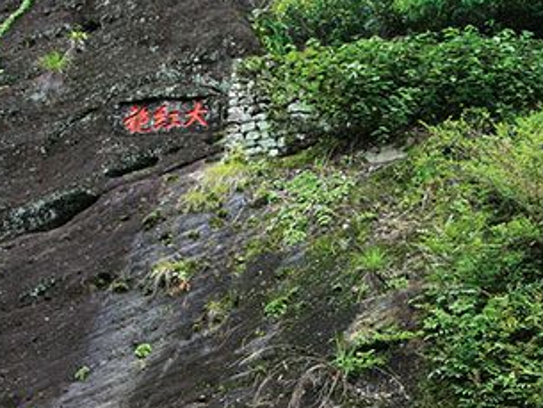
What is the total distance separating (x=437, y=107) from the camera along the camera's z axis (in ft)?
23.5

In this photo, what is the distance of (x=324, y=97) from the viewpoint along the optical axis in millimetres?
7338

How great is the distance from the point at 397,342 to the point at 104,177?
3550 mm

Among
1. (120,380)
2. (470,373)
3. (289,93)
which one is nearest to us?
(470,373)

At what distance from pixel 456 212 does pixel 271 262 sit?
4.14 ft

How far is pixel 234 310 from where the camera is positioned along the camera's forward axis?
639 cm

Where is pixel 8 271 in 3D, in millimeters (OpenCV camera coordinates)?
(-1989, 518, 7969)

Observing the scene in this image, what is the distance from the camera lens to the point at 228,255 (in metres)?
6.83

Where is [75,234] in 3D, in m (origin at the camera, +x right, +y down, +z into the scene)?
(-1.48, 0.23, 7.91)

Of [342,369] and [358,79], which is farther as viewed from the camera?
[358,79]

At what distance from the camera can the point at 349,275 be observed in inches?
239

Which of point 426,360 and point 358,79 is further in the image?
point 358,79

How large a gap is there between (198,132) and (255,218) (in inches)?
57.3

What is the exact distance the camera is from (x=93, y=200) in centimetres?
817

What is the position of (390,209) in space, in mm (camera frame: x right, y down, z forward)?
(771, 35, 6470)

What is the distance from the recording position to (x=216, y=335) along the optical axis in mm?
6303

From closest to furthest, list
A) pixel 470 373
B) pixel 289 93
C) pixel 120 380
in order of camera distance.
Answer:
pixel 470 373, pixel 120 380, pixel 289 93

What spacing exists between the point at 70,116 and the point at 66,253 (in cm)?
168

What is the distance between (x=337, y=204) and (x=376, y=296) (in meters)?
1.04

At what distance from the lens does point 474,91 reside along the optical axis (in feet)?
23.2

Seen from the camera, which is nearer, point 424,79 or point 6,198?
point 424,79

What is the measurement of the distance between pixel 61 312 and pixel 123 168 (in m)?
1.43

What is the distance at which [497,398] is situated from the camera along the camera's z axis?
4.94 m
